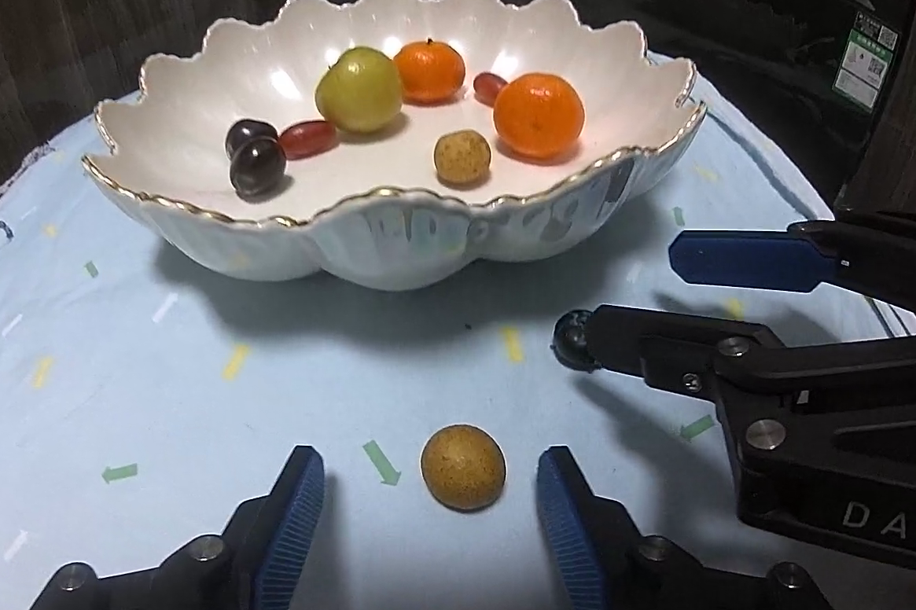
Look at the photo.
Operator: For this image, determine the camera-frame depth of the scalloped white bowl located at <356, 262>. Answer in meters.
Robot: 0.13
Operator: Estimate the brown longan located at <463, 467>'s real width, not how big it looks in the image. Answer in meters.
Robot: 0.02
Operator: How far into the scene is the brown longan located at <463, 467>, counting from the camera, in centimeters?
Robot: 12
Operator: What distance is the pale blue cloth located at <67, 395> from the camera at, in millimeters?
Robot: 153
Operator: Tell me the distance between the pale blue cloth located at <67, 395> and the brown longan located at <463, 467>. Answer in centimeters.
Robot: 16
